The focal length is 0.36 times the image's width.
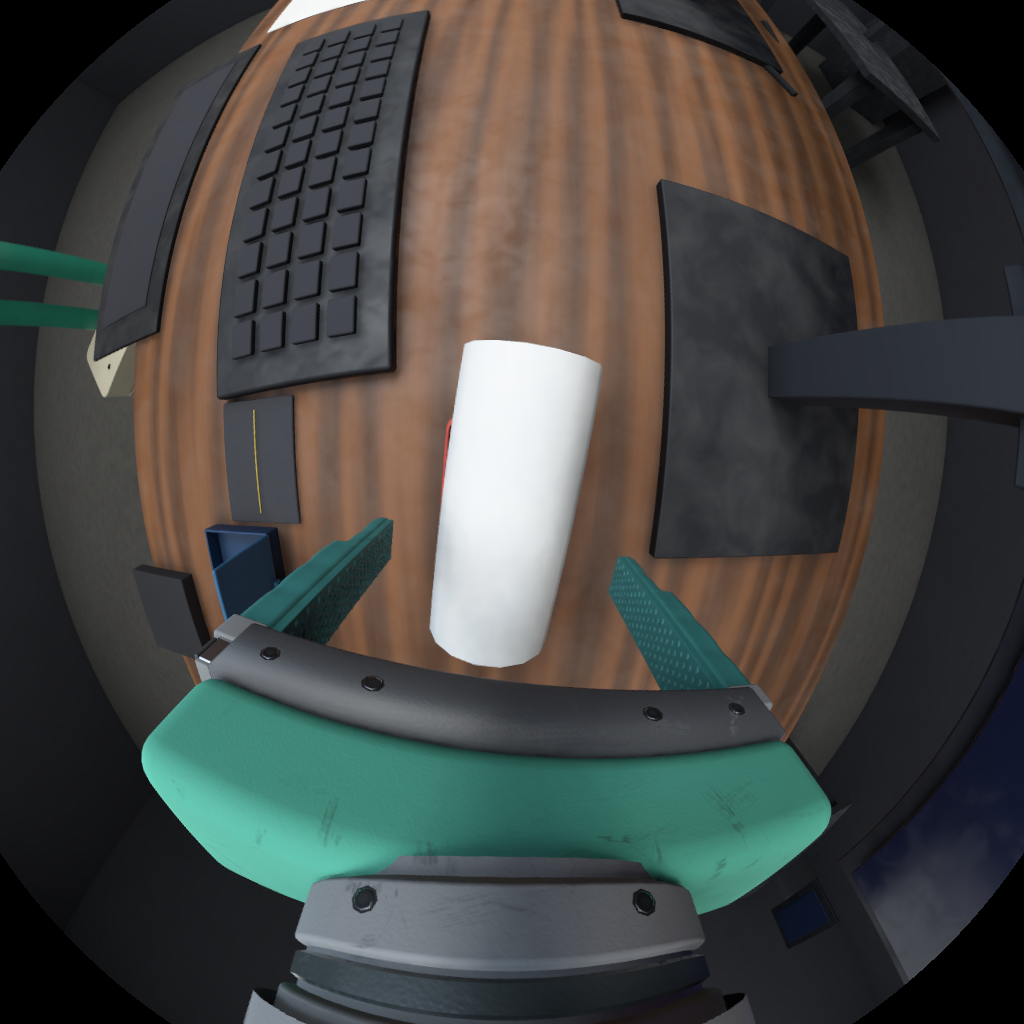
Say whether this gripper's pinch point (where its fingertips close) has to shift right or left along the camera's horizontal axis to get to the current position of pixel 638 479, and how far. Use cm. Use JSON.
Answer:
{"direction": "right", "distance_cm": 11.4}

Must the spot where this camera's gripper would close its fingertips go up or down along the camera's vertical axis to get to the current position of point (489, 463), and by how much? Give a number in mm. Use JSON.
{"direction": "up", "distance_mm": 52}

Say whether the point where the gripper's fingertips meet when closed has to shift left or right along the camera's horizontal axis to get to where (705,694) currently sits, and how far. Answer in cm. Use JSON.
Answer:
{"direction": "right", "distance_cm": 5.2}

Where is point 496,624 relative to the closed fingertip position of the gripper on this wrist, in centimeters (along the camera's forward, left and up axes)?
(1.8, 0.5, -4.4)

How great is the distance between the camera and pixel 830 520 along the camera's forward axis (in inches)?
12.06

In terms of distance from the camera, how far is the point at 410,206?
243mm

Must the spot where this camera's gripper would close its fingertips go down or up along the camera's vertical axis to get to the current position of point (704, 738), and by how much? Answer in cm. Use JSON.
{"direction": "down", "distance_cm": 2.1}

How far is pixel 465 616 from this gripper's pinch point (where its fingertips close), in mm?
51

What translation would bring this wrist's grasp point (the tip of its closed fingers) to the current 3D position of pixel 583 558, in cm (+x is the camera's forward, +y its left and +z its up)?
(11.8, -6.8, -1.5)

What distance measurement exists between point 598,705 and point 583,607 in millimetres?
277

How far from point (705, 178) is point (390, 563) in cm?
50.2

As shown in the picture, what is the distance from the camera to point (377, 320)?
254mm

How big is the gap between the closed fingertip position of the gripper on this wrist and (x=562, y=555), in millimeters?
46

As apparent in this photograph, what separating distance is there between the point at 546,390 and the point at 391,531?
0.113 metres

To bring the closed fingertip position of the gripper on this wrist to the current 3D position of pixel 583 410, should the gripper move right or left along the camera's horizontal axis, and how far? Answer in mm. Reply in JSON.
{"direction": "right", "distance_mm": 45}

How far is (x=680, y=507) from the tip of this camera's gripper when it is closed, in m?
0.179

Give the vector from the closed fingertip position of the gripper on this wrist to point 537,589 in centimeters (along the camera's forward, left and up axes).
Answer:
(1.9, -2.0, -2.2)

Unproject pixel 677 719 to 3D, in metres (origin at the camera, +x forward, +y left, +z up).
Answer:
(0.066, -0.036, -0.045)

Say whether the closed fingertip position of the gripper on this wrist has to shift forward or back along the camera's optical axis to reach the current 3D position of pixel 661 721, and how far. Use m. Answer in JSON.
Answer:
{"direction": "back", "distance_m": 0.141}

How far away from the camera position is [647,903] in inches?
0.92
